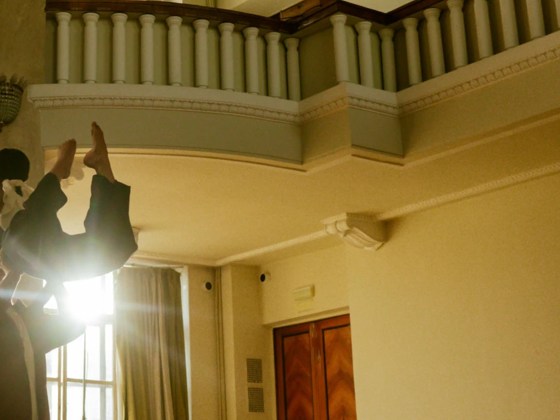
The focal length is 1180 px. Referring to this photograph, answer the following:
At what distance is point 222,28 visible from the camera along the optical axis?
9.56 m

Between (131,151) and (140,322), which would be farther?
(140,322)

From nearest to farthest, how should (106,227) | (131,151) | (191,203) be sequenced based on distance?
(106,227) → (131,151) → (191,203)

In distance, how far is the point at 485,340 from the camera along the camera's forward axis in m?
10.7

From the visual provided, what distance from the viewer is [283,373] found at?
1345cm

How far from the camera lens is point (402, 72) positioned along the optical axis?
9.86 m

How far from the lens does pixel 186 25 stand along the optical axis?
31.3 ft

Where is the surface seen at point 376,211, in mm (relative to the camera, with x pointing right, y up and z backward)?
(897, -5, -11373)

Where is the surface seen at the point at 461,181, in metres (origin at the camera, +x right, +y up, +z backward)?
(1.53, 0.26, -10.42)

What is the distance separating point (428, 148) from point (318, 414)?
4359 millimetres

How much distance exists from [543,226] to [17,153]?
719cm

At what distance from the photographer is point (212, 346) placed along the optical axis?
1336 cm

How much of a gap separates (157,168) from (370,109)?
5.76 feet

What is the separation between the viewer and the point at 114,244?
344 centimetres

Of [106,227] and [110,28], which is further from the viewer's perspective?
[110,28]

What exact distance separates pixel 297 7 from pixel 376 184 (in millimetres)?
3626

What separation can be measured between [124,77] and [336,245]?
4261mm

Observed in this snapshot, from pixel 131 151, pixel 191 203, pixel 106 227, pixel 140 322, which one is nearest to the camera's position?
pixel 106 227

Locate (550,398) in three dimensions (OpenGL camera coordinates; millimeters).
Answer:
(2159, -1507, -10113)

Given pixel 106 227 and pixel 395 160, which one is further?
pixel 395 160

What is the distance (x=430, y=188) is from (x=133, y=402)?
13.3ft

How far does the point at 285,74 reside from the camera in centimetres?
984

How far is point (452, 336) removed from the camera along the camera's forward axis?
10941mm
